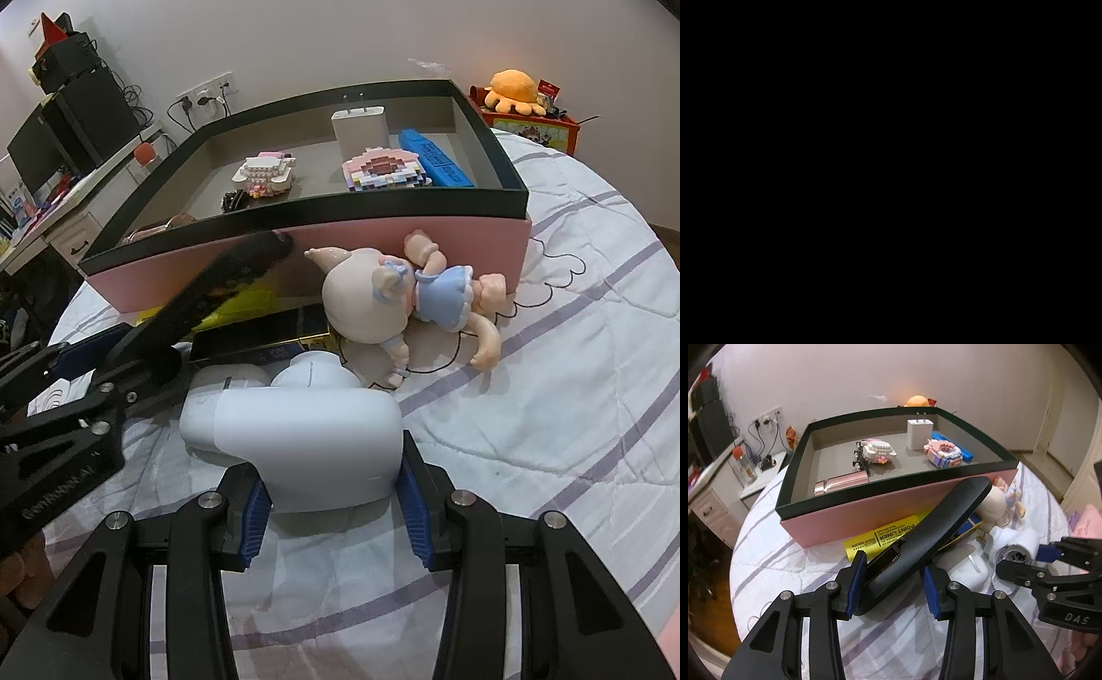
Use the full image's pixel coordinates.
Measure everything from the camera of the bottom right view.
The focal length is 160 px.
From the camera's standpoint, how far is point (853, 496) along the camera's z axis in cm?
12.3

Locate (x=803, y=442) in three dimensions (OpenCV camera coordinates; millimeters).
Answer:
(-140, -115, 209)

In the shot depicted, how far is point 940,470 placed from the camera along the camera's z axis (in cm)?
13.0

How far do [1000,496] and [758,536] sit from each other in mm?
289

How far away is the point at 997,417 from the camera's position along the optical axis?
1236 millimetres

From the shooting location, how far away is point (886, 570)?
98 millimetres

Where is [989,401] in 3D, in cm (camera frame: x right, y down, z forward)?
(97.7, -113.2, 106.7)

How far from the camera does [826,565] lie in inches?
5.38

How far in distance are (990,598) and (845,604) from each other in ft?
0.24

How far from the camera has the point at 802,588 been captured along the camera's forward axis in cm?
12.0

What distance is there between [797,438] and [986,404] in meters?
1.71

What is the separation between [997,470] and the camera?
15.1 centimetres

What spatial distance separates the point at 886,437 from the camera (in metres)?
0.29

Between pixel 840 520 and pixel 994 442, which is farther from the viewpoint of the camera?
pixel 994 442

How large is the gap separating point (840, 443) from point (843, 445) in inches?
0.55

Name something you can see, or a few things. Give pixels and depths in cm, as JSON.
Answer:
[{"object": "white charger", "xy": [919, 433], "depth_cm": 23.3}, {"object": "pink metallic case", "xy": [840, 484], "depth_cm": 13.7}, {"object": "yellow highlighter pack", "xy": [882, 540], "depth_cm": 14.2}, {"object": "white earbud case", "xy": [967, 571], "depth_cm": 11.4}]

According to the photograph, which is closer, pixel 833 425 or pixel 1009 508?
pixel 1009 508

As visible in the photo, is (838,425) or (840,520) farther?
(838,425)
